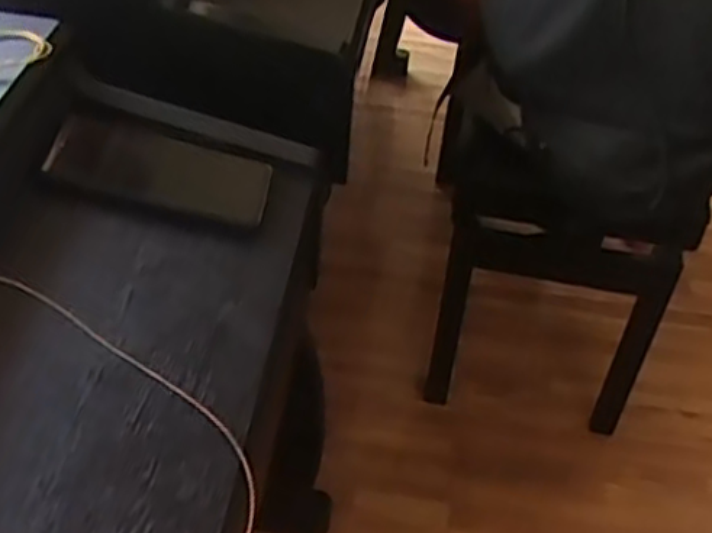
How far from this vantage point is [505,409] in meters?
1.630

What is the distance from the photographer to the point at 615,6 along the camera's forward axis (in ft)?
3.565

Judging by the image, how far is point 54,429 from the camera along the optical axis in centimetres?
49.8

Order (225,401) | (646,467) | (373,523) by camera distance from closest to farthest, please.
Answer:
(225,401)
(373,523)
(646,467)

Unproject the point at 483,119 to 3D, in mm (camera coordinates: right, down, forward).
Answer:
(185, -213, 1292)

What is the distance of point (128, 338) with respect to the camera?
552mm

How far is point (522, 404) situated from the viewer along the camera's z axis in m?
1.639

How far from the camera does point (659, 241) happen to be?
4.054 feet

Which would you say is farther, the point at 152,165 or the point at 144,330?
the point at 152,165

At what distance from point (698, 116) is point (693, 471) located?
730mm

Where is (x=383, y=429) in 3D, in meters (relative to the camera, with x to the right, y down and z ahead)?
(0.048, 0.283, 1.536)

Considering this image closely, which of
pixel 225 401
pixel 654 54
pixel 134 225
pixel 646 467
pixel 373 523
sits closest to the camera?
pixel 225 401

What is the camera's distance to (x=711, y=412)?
1.675 meters

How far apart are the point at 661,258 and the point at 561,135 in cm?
26.1

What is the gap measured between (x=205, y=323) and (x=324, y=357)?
3.328 feet

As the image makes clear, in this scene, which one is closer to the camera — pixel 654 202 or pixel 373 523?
pixel 654 202

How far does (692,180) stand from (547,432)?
2.038 feet

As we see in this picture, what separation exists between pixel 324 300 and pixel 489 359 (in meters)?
0.345

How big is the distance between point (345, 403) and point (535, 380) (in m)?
0.388

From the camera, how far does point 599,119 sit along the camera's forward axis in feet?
3.725

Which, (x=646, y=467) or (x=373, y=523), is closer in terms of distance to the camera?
(x=373, y=523)

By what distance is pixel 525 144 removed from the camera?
1.210 m

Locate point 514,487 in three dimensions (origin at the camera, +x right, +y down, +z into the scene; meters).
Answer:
(0.267, 0.374, 1.495)
